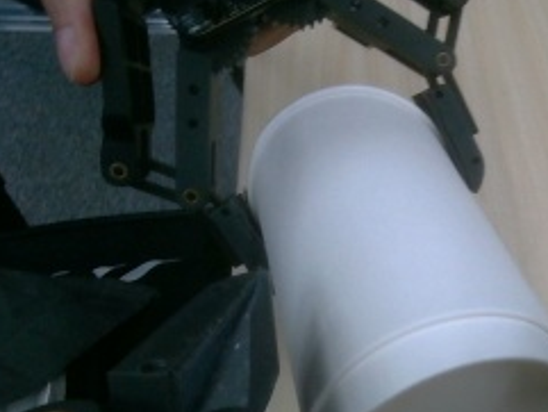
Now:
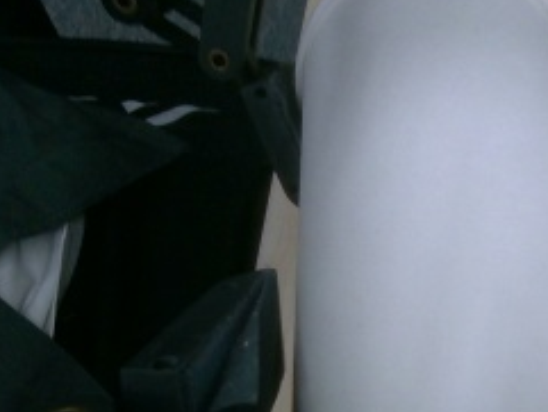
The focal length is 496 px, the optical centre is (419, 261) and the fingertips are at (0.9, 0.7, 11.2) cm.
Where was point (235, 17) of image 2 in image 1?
[199, 164]
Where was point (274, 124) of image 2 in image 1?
[238, 230]
